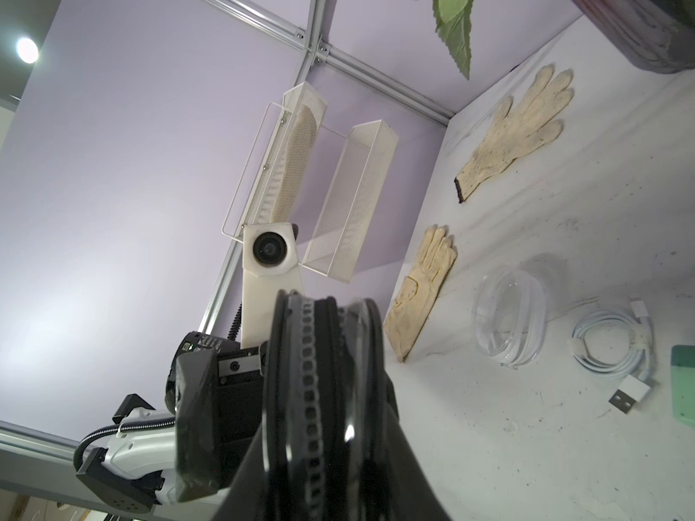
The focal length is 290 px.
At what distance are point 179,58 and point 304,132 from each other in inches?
14.79

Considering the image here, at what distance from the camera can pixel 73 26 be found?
603mm

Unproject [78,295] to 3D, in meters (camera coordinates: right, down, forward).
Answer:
(-0.612, 0.074, 0.620)

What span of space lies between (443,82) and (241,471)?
2.654ft

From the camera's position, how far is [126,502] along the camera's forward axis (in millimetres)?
341

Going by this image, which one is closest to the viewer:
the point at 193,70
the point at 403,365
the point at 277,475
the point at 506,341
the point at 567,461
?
the point at 277,475

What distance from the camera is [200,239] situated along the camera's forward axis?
2.206 feet

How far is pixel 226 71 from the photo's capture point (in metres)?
0.68

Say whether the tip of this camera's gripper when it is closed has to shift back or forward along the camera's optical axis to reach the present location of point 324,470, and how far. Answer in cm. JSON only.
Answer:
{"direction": "back", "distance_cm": 3.1}

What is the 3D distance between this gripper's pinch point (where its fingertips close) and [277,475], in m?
0.04

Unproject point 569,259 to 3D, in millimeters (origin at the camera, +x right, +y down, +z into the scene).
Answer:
(239, -2, 336)

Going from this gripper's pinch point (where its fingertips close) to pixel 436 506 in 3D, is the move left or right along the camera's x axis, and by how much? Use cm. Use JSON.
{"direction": "right", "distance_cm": 2.3}

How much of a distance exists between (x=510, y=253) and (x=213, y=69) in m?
0.73

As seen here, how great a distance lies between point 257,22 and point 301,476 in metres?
0.87

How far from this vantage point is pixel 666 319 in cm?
24.5

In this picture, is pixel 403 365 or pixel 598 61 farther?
pixel 403 365

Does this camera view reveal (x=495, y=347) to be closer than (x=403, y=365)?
Yes

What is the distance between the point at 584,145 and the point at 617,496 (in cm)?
32.9

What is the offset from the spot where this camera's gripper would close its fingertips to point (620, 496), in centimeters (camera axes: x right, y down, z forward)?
(20.7, 11.4, 13.9)

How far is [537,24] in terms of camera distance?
1.659 feet

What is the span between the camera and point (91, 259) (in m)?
0.62

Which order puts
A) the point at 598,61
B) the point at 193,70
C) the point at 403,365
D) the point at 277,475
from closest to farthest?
the point at 277,475
the point at 598,61
the point at 403,365
the point at 193,70

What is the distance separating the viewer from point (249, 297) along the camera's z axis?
0.19 m

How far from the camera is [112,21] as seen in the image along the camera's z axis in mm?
619

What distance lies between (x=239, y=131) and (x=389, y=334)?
566mm

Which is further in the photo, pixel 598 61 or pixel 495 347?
pixel 598 61

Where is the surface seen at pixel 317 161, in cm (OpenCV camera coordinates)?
(-7.8, -23.0, 72.0)
